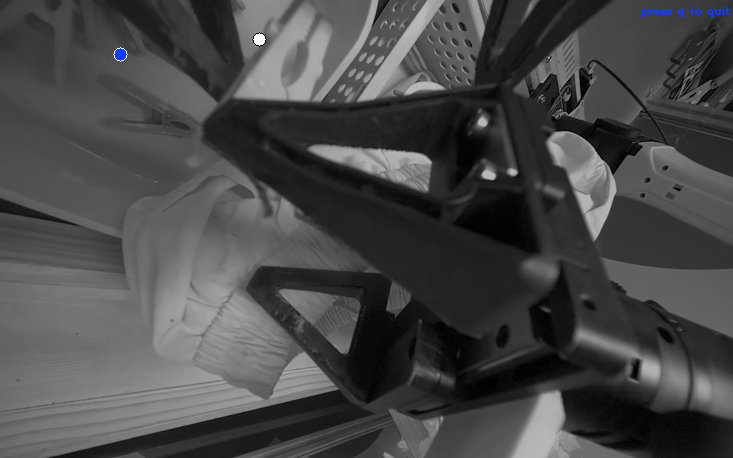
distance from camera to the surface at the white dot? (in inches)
~8.0 inches.
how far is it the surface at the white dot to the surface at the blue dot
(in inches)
~3.6 inches.
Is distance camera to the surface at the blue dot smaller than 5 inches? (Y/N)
N.
